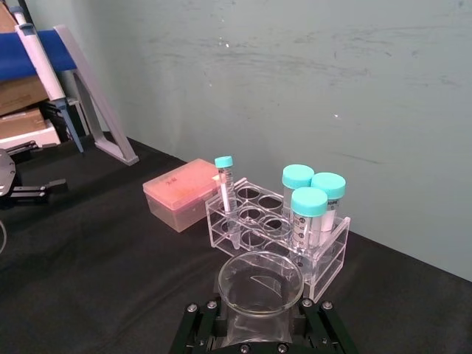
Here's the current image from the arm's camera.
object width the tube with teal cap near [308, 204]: 0.027 m
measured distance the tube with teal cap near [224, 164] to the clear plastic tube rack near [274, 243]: 0.108 m
